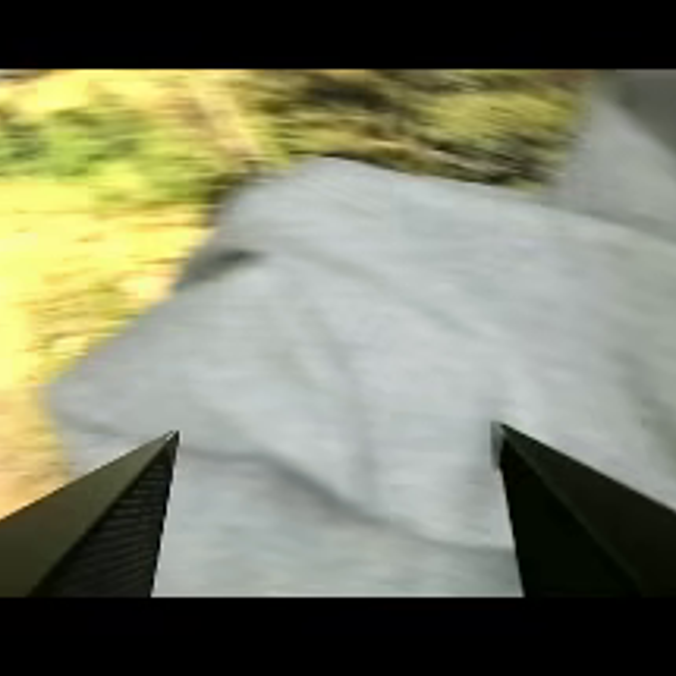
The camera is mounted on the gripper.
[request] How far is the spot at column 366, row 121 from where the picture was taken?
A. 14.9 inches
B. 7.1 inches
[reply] A
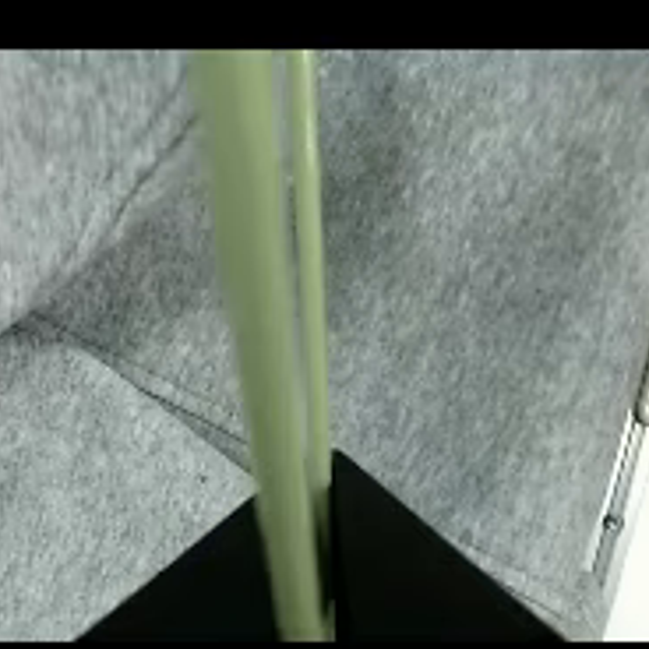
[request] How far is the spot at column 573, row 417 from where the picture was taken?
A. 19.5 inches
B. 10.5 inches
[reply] B
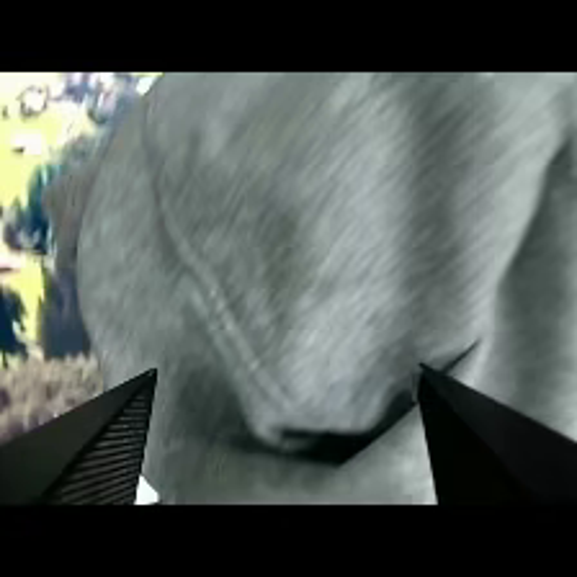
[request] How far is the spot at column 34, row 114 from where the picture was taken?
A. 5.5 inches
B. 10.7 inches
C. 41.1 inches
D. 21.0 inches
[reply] B
